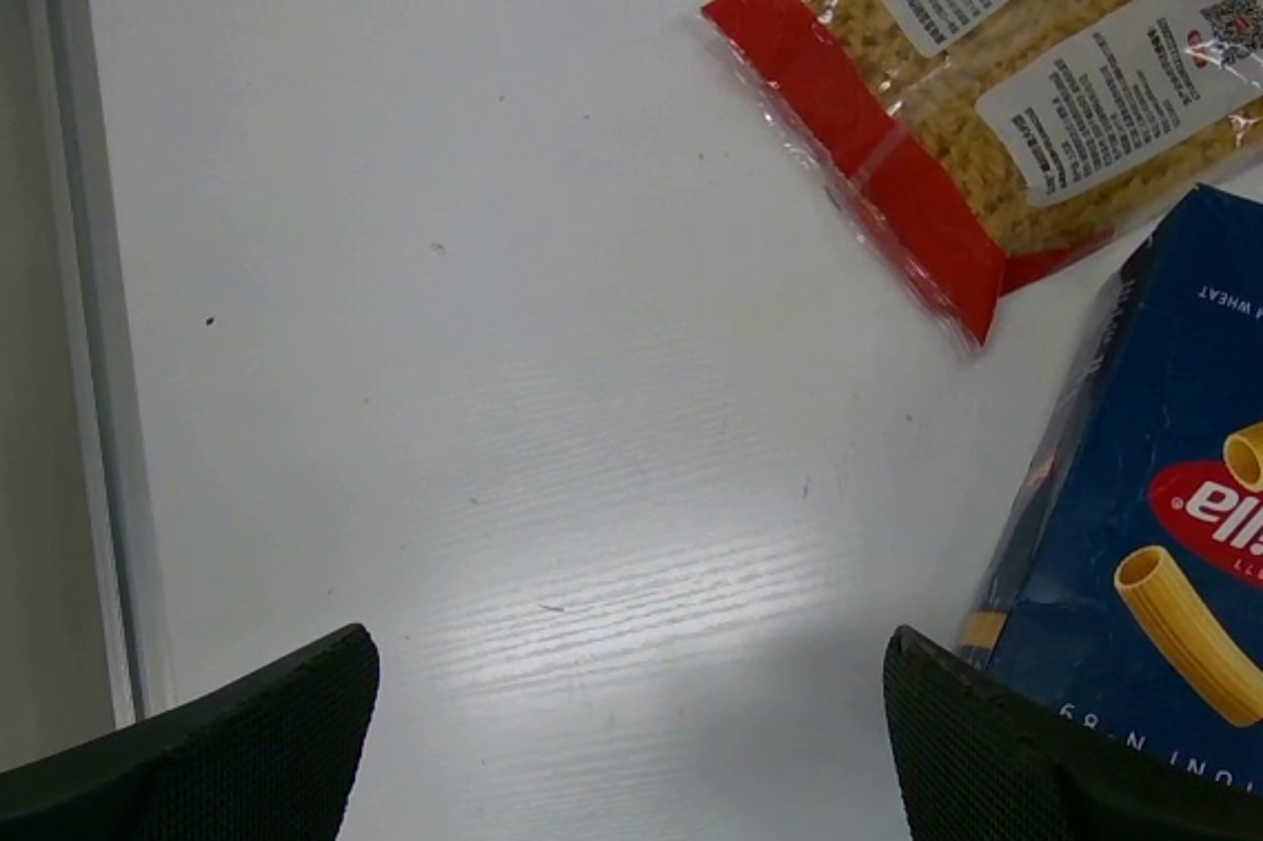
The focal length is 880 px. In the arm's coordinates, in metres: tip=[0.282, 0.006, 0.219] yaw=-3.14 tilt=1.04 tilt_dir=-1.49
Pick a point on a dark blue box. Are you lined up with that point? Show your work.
Dark blue box: pixel (1248, 558)
Going straight down, the gripper lands at: (712, 658)
Error right in the picture ≈ 0.170 m
Error up in the picture ≈ 0.030 m
Picture right, in the arm's axes = (cos(yaw), sin(yaw)) = (cos(-3.14), sin(-3.14)) = (-1.000, -0.002)
Picture up, in the arm's axes = (-sin(yaw), cos(yaw)) = (0.002, -1.000)
Move = error right · picture right + error up · picture up = 0.170 · (-1.000, -0.002) + 0.030 · (0.002, -1.000) = (-0.170, -0.030) m
New position = tip + move = (0.282, 0.006) + (-0.170, -0.030) = (0.112, -0.024) m
Distance to move = √((-0.170)² + (-0.030)²) = 0.173 m
Lined up (within 0.02 m)? 0.173 ≥ 0.02, so no
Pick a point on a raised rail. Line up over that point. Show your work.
Raised rail: pixel (89, 378)
Going straight down, the gripper lands at: (712, 658)
Error right in the picture ≈ -0.296 m
Error up in the picture ≈ 0.129 m
Picture right, in the arm's axes = (cos(yaw), sin(yaw)) = (cos(-3.14), sin(-3.14)) = (-1.000, -0.002)
Picture up, in the arm's axes = (-sin(yaw), cos(yaw)) = (0.002, -1.000)
Move = error right · picture right + error up · picture up = -0.296 · (-1.000, -0.002) + 0.129 · (0.002, -1.000) = (0.296, -0.128) m
New position = tip + move = (0.282, 0.006) + (0.296, -0.128) = (0.578, -0.122) m
Distance to move = √(0.296² + (-0.128)²) = 0.322 m
Lined up before the move (within 0.02 m)? 0.322 ≥ 0.02, so no
